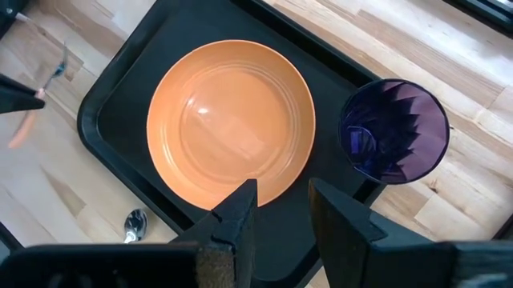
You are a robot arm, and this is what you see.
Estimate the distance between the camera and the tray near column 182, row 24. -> The camera is 0.436 m from the tray near column 182, row 24.
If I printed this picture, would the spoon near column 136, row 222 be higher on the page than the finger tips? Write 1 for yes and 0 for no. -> 0.
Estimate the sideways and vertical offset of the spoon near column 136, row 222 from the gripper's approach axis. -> To line the gripper up with the spoon near column 136, row 222 in its own frame, it should move 0.206 m left and 0.200 m down.
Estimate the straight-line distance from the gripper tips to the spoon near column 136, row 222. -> Around 0.373 m to the spoon near column 136, row 222.
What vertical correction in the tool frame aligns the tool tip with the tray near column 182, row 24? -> Nudge it 0.093 m up.
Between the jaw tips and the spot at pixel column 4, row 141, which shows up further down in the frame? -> The jaw tips are further down in the frame.
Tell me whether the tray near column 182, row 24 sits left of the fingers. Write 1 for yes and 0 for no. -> 1
